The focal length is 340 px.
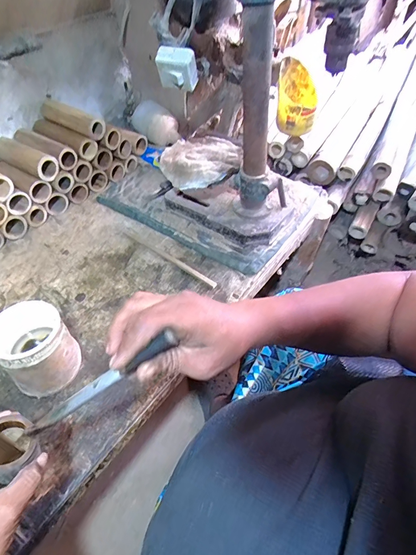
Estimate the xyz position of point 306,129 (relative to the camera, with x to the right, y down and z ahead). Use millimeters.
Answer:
(238, -360, 827)

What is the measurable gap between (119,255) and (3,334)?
0.312 meters

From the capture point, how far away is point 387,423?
0.898 feet

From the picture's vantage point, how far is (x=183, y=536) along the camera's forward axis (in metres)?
0.291

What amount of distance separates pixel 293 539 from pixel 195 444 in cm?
20.6

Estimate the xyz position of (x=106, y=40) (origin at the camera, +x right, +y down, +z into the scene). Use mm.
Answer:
(-274, -637, 918)

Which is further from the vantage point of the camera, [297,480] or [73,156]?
[73,156]

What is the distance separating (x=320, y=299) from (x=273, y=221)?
1.203 ft

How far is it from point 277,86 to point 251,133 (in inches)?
9.94

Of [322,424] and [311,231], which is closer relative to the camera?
[322,424]

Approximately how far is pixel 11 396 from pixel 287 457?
44.6cm

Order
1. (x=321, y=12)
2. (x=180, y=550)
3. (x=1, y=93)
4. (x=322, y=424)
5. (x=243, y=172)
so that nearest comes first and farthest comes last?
(x=180, y=550), (x=322, y=424), (x=321, y=12), (x=243, y=172), (x=1, y=93)

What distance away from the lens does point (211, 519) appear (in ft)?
0.954

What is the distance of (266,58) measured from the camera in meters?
0.517

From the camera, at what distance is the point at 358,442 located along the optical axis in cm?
28.0

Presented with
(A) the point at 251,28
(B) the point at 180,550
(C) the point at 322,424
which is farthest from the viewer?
(A) the point at 251,28

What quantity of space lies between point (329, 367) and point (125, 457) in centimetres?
71.1

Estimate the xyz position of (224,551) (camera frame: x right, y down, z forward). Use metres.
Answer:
(0.013, 0.216, 0.269)

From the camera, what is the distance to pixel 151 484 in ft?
3.092

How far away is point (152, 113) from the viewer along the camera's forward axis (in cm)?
92.8

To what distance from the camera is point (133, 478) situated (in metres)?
0.929

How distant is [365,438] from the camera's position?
10.96 inches

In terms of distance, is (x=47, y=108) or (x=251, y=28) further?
(x=47, y=108)
